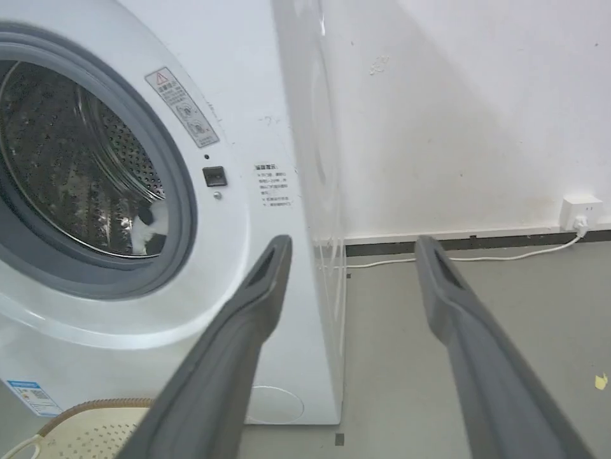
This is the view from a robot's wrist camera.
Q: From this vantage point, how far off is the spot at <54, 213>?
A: 0.561 metres.
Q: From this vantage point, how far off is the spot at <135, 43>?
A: 0.299 metres.
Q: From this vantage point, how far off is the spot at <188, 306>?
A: 0.460 metres.
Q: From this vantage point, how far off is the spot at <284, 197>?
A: 0.332 metres.
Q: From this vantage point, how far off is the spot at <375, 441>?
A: 0.526 metres.
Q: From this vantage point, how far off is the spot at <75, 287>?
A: 0.478 metres.
